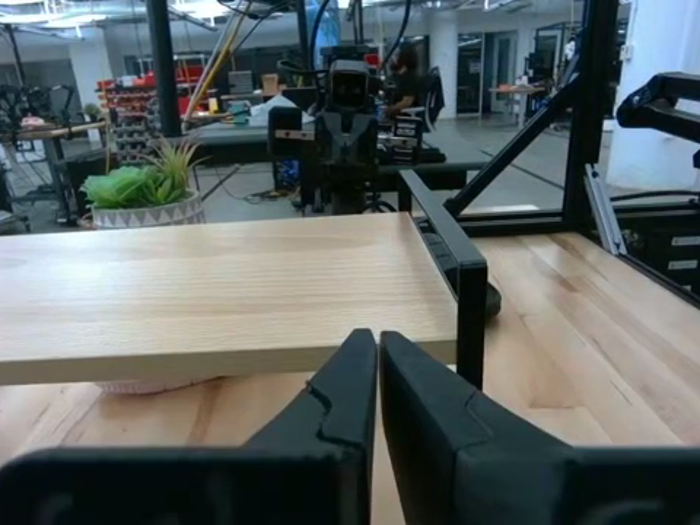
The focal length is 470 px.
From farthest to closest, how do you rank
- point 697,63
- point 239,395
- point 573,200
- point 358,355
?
1. point 697,63
2. point 573,200
3. point 239,395
4. point 358,355

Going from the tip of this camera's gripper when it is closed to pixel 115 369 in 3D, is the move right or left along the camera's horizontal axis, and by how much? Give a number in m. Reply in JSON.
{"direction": "left", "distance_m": 0.105}

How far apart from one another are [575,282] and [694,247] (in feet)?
1.388

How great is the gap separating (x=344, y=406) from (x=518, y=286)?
65.7 cm

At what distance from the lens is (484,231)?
880 mm

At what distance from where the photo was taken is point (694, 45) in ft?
10.898

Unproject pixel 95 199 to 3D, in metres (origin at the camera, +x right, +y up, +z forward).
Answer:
(-0.326, 0.081, 0.592)

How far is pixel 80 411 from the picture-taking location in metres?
0.443

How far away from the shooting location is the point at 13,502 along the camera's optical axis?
3.5cm

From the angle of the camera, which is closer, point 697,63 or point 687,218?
point 687,218

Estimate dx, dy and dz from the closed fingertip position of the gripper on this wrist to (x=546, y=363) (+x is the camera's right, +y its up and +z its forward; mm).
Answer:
(200, -87, 393)

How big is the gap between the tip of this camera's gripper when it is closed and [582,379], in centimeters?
44.0

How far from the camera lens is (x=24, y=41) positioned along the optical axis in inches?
155.06

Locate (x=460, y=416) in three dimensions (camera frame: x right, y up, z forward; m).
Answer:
(0.015, -0.021, 0.066)

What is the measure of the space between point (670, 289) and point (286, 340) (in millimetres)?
646

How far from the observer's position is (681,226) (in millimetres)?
907

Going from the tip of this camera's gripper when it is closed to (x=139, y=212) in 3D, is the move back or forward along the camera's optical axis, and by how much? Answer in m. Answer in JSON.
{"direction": "forward", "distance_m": 0.435}

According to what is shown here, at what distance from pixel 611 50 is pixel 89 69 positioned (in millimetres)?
4540

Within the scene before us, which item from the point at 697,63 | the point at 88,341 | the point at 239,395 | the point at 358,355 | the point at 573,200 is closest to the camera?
the point at 358,355

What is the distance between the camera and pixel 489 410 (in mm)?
69

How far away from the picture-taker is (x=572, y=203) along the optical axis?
88.5 cm

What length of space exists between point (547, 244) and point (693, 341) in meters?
0.323

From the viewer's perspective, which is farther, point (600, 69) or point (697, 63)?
point (697, 63)

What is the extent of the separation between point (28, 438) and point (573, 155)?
89.1 centimetres

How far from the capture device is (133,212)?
544mm

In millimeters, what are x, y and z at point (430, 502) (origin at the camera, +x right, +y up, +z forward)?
(12, -35, 68)

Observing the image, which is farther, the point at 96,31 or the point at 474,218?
the point at 96,31
